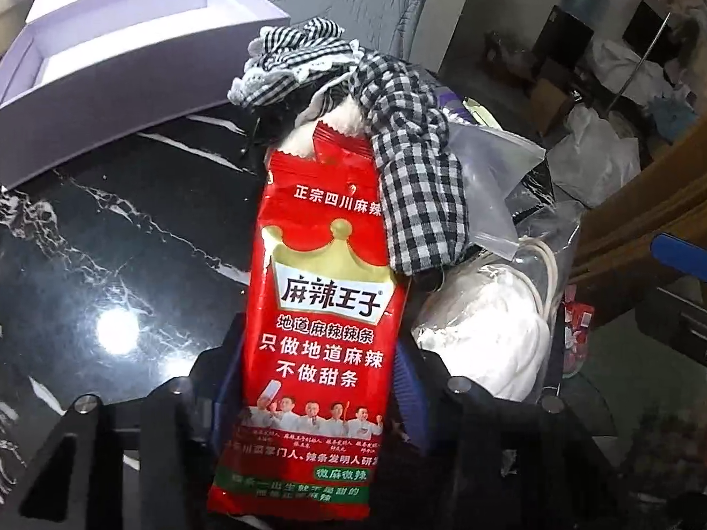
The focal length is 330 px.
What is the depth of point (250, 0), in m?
0.21
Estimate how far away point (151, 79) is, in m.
0.16
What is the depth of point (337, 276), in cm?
10.4
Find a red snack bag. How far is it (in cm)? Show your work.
Location: (324, 310)
Edges: (247, 314), (395, 340)
Apparent size = sqrt((395 - 247)^2 + (340 - 314)^2) = 150 px
Physical size ≈ 4.8 cm
Distance from the camera = focal length * physical size / apparent size = 330 * 4.8 / 150 = 10.6 cm
